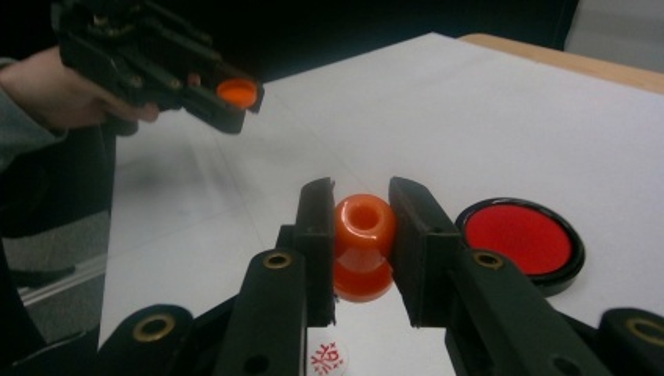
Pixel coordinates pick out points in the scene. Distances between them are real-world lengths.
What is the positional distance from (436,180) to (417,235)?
211mm

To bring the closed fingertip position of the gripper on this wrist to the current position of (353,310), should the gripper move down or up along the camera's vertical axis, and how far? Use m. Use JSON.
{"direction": "down", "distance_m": 0.063}

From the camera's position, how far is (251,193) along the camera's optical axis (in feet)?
0.954

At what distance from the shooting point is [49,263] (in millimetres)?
1202

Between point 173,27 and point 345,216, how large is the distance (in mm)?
241

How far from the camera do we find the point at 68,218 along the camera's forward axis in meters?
1.237

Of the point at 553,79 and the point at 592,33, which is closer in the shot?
the point at 553,79

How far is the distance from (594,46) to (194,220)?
5.897 feet

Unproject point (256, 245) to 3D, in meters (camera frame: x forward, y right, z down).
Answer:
(0.242, -0.054, 0.041)

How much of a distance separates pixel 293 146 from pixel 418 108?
0.141 metres

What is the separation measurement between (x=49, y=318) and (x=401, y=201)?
134.6cm

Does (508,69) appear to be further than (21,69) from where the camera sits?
Yes

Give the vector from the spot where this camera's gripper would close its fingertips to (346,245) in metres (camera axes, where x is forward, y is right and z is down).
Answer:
(-0.029, -0.005, 0.008)

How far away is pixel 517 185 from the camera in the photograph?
25.2 cm

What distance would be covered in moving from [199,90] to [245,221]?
101 mm

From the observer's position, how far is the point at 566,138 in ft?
0.947

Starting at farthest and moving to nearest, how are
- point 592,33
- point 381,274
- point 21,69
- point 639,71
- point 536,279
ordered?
point 592,33 > point 639,71 > point 21,69 > point 536,279 > point 381,274

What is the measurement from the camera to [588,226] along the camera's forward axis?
8.41 inches

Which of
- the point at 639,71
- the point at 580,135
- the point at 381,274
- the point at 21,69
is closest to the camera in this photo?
the point at 381,274

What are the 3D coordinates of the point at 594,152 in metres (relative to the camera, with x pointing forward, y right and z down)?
(0.269, 0.209, -0.028)

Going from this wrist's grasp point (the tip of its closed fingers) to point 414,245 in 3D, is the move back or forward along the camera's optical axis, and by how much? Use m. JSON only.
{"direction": "back", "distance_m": 0.041}

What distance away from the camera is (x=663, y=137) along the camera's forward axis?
0.272 metres

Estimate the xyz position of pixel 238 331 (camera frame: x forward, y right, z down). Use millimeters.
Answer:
(49, -13, 21)

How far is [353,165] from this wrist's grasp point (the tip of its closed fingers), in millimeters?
191

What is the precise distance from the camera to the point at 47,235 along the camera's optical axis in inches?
52.14

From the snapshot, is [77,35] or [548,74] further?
[548,74]

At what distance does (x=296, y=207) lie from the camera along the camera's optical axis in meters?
0.268
